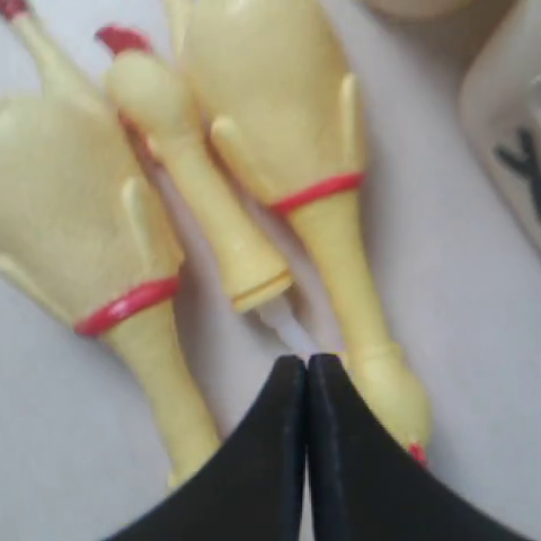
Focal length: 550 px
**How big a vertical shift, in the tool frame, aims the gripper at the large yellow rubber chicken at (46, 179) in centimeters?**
1.6cm up.

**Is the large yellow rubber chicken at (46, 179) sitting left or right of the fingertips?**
Left.

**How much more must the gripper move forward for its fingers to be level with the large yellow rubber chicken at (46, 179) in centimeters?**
13.3cm.

